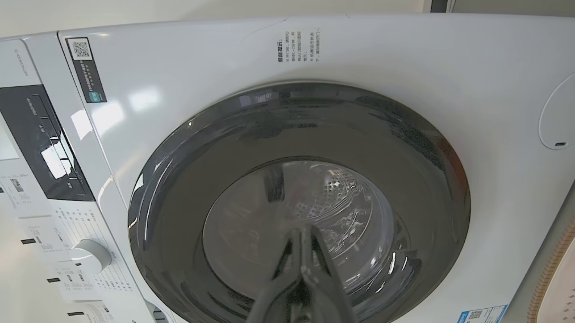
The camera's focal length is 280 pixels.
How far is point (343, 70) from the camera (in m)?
0.29
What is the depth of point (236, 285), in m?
0.41
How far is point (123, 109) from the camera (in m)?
0.29
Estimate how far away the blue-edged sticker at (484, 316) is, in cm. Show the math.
True size ≈ 9.3 cm
Opposite edges: (456, 321), (502, 314)
Size in pixels = √((502 − 456)² + (321 − 314)²) = 47 px
Distance from the camera = focal length × true size / size in pixels = 280 × 9.3 / 47 = 55.4 cm
